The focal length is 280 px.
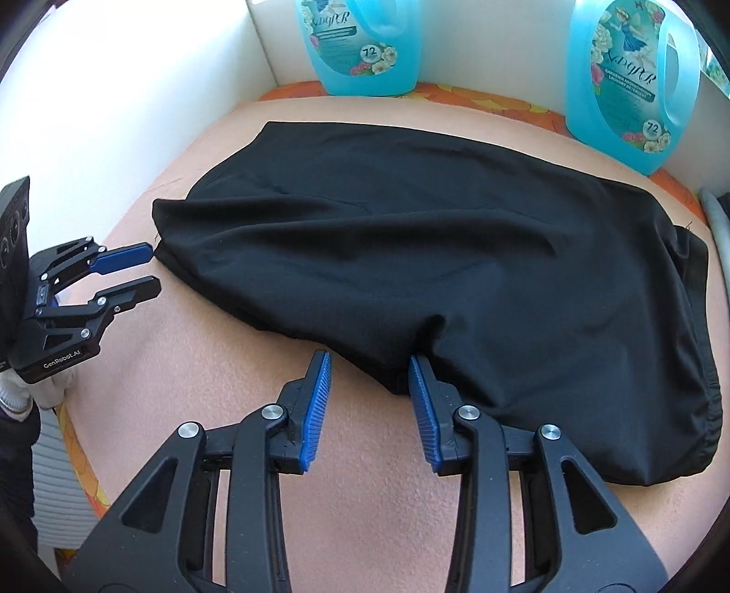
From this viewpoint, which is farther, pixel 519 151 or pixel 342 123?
pixel 342 123

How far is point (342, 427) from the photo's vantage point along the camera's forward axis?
0.125 meters

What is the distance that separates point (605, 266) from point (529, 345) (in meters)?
0.085

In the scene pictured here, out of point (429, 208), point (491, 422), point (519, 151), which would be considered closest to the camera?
point (491, 422)

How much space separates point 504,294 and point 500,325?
0.062ft

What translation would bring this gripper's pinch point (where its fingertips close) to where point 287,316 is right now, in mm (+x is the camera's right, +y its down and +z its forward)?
(-40, -22, 5)

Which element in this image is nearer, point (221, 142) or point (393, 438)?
point (393, 438)

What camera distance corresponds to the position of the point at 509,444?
0.065 m

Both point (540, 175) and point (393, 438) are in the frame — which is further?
point (540, 175)

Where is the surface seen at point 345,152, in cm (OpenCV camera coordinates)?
(-1.9, -11.8, 22.6)

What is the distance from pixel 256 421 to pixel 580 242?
0.659 feet

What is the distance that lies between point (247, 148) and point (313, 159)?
10.1cm

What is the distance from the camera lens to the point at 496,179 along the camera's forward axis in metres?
0.183

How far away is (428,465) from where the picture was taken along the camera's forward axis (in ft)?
0.363

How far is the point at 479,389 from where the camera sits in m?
0.111

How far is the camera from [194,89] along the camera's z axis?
0.982 feet

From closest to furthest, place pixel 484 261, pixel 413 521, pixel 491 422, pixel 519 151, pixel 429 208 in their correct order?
pixel 491 422 < pixel 413 521 < pixel 484 261 < pixel 429 208 < pixel 519 151

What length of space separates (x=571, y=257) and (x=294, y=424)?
17.5cm

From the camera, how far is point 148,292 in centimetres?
15.4

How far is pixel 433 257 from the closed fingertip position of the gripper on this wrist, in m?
0.068

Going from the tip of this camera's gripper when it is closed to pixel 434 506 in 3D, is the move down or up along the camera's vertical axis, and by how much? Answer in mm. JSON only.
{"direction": "down", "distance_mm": 66}

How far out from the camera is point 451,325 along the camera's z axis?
0.390ft

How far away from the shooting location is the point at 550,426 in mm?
63

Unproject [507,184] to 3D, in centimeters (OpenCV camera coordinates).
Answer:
(10.5, -7.7, 17.9)

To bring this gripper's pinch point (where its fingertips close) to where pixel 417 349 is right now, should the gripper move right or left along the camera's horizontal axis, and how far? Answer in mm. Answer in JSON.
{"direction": "right", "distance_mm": 20}

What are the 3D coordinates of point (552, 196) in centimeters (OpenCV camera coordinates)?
(13.8, -6.7, 16.6)
